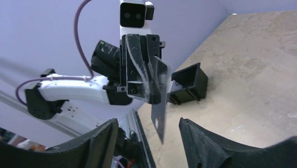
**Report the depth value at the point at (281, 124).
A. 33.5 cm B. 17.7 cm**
A.

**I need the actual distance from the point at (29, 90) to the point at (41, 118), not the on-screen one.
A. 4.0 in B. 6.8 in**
A.

